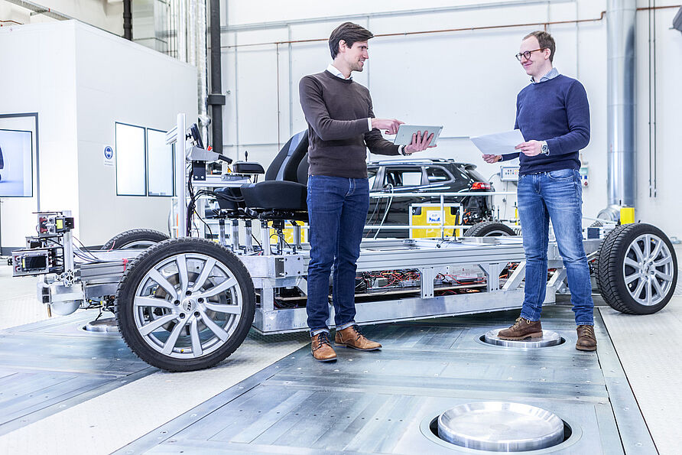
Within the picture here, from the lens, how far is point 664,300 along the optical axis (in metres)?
4.18

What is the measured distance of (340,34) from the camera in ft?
9.86

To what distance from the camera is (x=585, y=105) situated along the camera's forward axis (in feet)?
10.1

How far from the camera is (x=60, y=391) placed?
8.20 feet

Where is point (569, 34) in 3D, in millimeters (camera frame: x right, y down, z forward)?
(4259, -3610, 11812)

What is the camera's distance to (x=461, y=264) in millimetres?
3748

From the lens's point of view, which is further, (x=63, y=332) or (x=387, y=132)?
(x=63, y=332)

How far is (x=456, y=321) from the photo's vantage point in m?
4.02

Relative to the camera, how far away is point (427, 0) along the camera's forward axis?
12.4 metres

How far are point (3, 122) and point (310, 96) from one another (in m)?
8.11

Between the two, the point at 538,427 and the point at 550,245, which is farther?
the point at 550,245

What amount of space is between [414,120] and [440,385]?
1046cm

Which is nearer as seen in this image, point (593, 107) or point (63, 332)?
point (63, 332)

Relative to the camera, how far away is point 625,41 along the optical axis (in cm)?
1102

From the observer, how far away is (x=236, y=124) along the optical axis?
44.3ft

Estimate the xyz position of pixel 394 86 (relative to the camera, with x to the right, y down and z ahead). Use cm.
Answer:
(106, -281, 1262)

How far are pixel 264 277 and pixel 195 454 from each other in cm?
147

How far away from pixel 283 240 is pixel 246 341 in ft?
1.95

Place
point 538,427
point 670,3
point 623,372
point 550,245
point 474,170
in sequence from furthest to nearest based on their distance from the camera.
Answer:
point 670,3 → point 474,170 → point 550,245 → point 623,372 → point 538,427

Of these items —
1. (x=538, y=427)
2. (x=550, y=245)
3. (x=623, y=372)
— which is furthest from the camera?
(x=550, y=245)

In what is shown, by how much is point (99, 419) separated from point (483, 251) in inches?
97.3

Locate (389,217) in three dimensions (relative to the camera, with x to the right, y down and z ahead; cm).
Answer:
(69, -14, 895)

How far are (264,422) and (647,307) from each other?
2.99 metres
